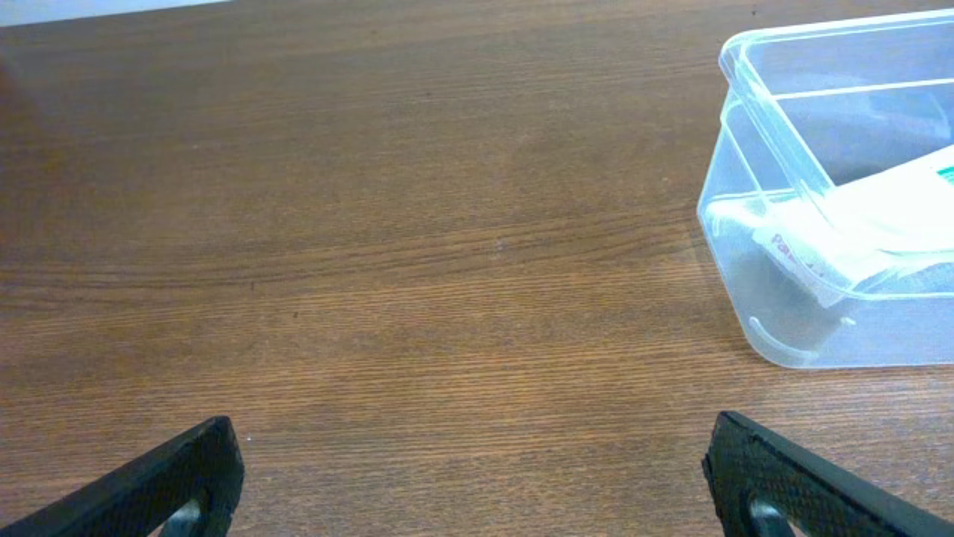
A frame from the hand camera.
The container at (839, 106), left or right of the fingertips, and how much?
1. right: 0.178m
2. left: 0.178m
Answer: 1. right: 0.178m
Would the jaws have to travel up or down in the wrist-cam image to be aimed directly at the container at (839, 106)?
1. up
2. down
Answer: 1. up
